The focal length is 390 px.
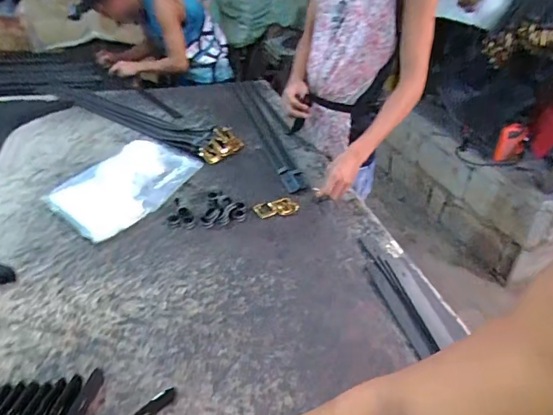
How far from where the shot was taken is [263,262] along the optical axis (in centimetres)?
81.5

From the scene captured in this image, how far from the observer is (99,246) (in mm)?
839

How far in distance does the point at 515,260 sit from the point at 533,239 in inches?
5.05

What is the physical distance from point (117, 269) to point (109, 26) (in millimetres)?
1831

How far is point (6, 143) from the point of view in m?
1.192

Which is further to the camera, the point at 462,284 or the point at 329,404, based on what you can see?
the point at 462,284

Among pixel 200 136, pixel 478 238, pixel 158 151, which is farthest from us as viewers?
pixel 478 238

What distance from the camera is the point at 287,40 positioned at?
2.529 m

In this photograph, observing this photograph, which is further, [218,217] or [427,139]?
[427,139]

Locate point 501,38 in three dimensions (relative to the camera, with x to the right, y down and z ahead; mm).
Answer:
(1160, -871, 2036)

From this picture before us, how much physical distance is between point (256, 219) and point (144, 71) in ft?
3.539

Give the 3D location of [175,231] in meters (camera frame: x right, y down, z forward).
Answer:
(-0.228, 0.053, 0.888)

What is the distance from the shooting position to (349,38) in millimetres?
1164

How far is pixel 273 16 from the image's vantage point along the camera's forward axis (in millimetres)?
2558

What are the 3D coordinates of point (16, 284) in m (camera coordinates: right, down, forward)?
(-0.486, 0.144, 0.737)

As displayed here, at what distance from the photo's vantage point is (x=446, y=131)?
2.156m

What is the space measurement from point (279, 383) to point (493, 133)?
2.076m

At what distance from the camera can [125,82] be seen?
5.760 feet

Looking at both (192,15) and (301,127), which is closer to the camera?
(301,127)

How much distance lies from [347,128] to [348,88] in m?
0.121

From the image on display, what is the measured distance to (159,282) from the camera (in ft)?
2.506

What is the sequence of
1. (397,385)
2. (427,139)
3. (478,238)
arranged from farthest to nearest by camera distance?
(427,139) > (478,238) > (397,385)

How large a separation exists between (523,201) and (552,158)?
0.802 feet
